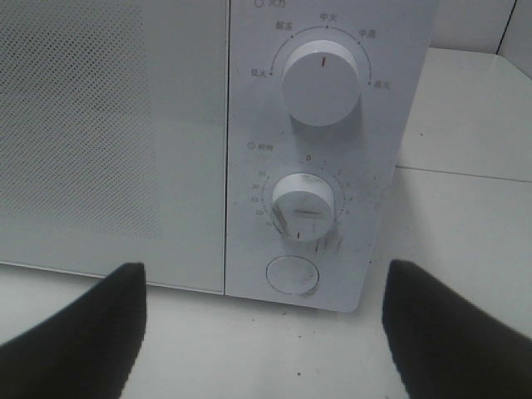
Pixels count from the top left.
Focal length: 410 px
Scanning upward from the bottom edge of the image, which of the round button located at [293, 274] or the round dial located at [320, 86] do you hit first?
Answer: the round button
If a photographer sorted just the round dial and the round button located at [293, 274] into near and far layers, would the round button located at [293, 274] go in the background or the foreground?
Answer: the background
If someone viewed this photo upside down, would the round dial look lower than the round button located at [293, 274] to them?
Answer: yes
